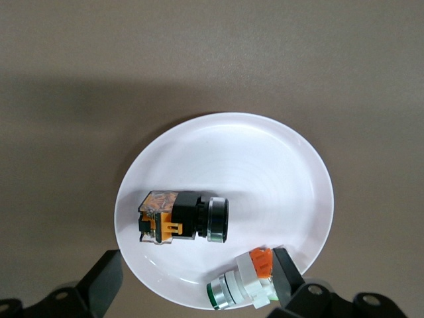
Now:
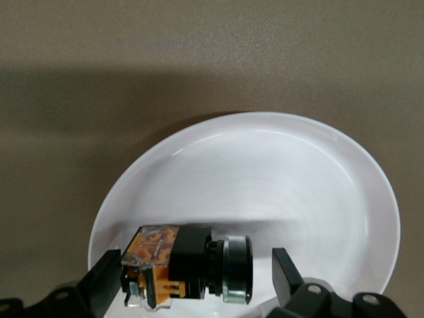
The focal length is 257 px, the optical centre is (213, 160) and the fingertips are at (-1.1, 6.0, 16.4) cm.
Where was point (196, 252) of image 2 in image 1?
[190, 205]
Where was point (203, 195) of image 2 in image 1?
[196, 170]
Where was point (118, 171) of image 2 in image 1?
[136, 152]
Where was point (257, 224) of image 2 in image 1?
[235, 194]
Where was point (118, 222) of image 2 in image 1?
[135, 190]
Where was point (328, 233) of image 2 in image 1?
[286, 204]
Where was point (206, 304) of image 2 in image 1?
[196, 245]
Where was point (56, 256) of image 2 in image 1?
[90, 214]
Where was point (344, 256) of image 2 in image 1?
[297, 221]
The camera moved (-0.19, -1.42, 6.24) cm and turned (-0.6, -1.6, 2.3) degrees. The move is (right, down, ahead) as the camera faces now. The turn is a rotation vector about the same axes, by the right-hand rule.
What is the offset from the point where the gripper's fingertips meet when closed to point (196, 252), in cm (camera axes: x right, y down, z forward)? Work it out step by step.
In image 1: (190, 205)
Lens distortion: small
Without the rotation = (190, 205) rotated by (0.6, 1.6, -2.3) degrees = (199, 203)
Parallax in y = 203 - 252 = -49 px
Pixels from centre = 203 - 160 = 43 px
Depth = (focal length * move down - pixels from centre * move ahead) / parallax = (257 * (-1.42) - 43 * 6.24) / (-49) = (-364.94 - 268.32) / (-49) = -633.26 / (-49) = 12.9 cm
Right of the camera = (x - centre x) * depth / focal length = (196 - 213) * 12.9 / 257 = -0.9 cm
Down from the camera = (y - centre y) * depth / focal length = (252 - 160) * 12.9 / 257 = 4.6 cm
From the fingertips = (right, down, depth) - fingertips = (-0.9, 4.6, 12.9) - (-1.1, 6.0, 16.4) = (0.2, -1.4, -3.5) cm
If I closed now, would that point be between the fingertips? maybe
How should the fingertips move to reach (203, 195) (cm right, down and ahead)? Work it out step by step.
In image 1: (196, 170)
Lens distortion: small
Without the rotation = (196, 170) rotated by (0.6, 1.6, -2.3) degrees = (204, 168)
Parallax in y = 168 - 195 = -27 px
Pixels from centre = 168 - 160 = 8 px
Depth = (focal length * move down - pixels from centre * move ahead) / parallax = (257 * (-1.42) - 8 * 6.24) / (-27) = (-364.94 - 49.92) / (-27) = -414.86 / (-27) = 15.4 cm
Right of the camera = (x - centre x) * depth / focal length = (203 - 213) * 15.4 / 257 = -0.6 cm
Down from the camera = (y - centre y) * depth / focal length = (195 - 160) * 15.4 / 257 = 2.1 cm
From the fingertips = (right, down, depth) - fingertips = (-0.6, 2.1, 15.4) - (-1.1, 6.0, 16.4) = (0.5, -3.9, -1.0) cm
If I closed now, would that point be between the fingertips? no
